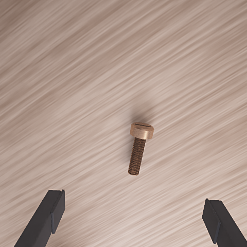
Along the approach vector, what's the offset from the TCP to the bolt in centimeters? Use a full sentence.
The approach-axis offset between the TCP and the bolt is 11.5 centimetres.

